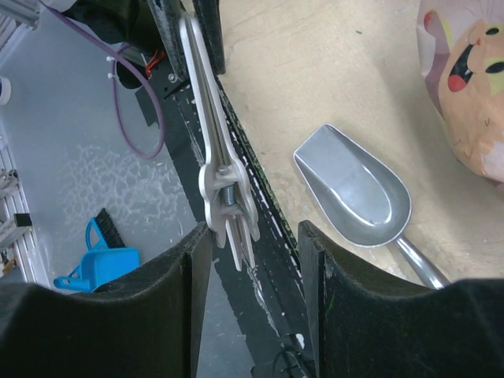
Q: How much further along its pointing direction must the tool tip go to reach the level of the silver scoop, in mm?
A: 127 millimeters
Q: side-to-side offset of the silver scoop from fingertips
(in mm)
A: 121 millimeters right
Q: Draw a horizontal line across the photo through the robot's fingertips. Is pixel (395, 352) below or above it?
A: below
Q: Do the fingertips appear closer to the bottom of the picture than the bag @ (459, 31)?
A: yes
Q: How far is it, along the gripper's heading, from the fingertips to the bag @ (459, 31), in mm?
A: 152 millimeters
